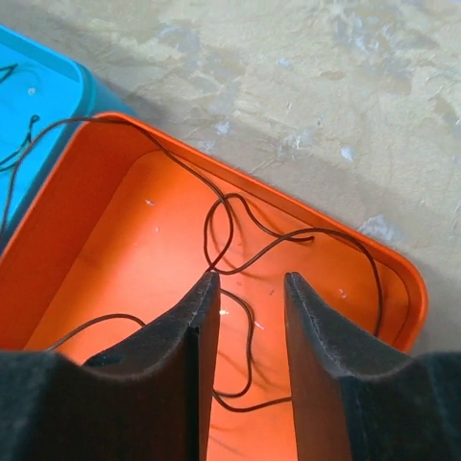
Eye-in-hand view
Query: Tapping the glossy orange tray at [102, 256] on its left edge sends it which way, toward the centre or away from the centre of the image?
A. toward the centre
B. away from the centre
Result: A. toward the centre
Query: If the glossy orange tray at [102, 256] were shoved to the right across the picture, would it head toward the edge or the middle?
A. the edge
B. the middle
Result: B. the middle
